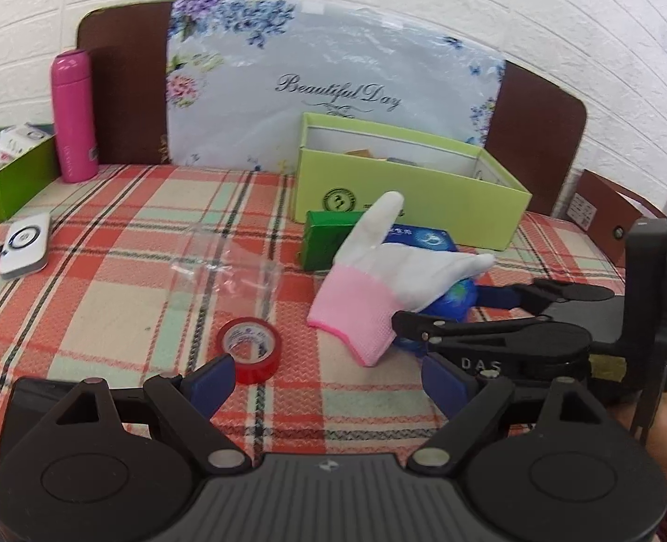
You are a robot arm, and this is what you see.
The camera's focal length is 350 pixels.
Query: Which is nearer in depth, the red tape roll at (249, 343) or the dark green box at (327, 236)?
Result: red tape roll
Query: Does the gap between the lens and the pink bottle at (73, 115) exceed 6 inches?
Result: yep
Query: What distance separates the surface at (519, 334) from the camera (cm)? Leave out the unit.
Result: 16.1
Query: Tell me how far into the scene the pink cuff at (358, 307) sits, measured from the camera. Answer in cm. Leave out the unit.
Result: 25.7
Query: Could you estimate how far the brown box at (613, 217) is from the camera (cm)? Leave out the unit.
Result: 46.8
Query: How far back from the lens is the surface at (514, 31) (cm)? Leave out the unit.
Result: 39.4
